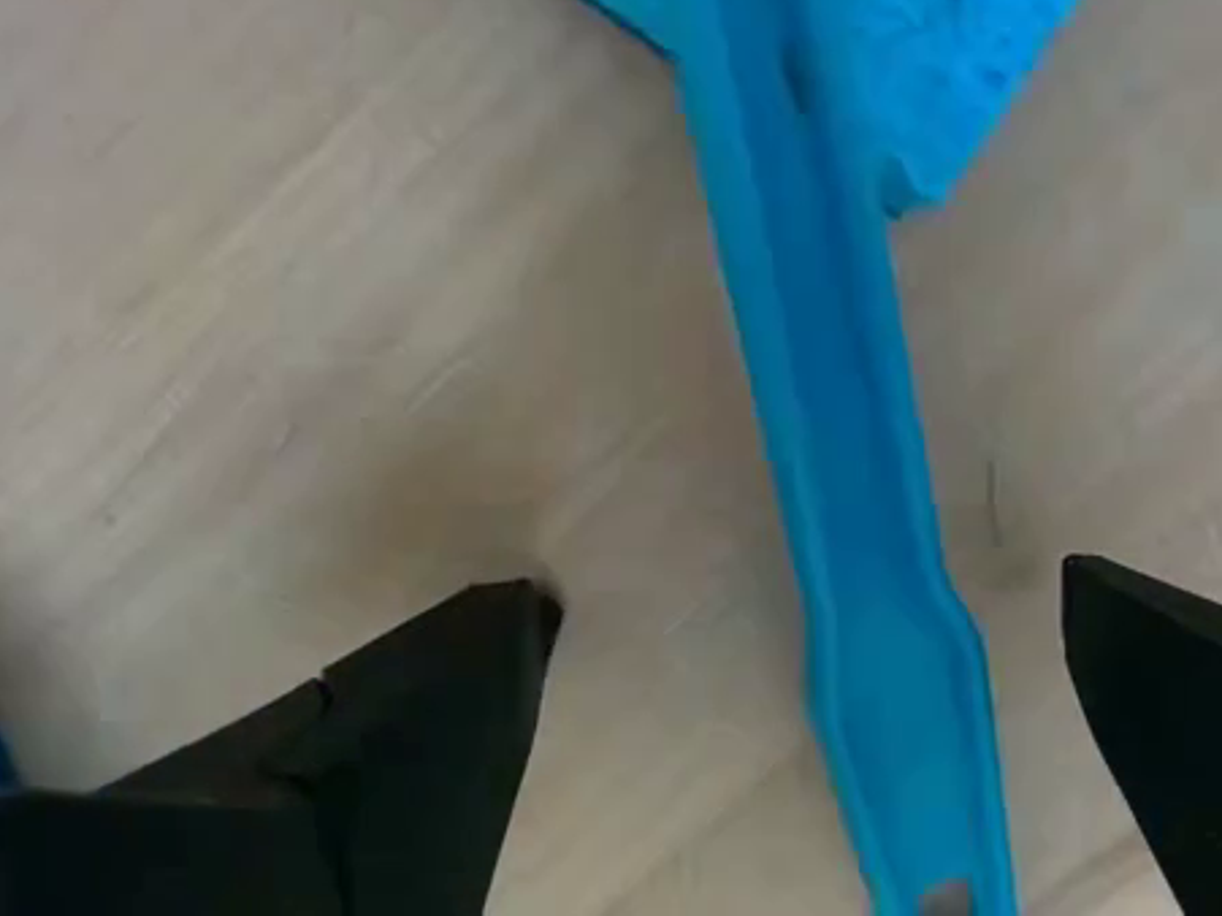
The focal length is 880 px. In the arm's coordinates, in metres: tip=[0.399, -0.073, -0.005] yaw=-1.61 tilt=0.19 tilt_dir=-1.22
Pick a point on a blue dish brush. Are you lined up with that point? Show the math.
Blue dish brush: at (822, 456)
Spot straight below the gripper: (795, 589)
Offset right in the picture ≈ -0.001 m
Offset up in the picture ≈ 0.020 m
Picture right, in the arm's axes = (cos(yaw), sin(yaw)) = (cos(-1.61), sin(-1.61)) = (-0.039, -0.999)
Picture up, in the arm's axes = (-sin(yaw), cos(yaw)) = (0.999, -0.039)
Move = offset right · picture right + offset up · picture up = -0.001 · (-0.039, -0.999) + 0.020 · (0.999, -0.039) = (0.020, 0.000) m
Target = tip + move = (0.399, -0.073) + (0.020, 0.000) = (0.419, -0.073) m
Distance to move = √(0.020² + 0.000²) = 0.02000 m
Lined up (within 0.02 m)? 0.02000 ≥ 0.02, so no
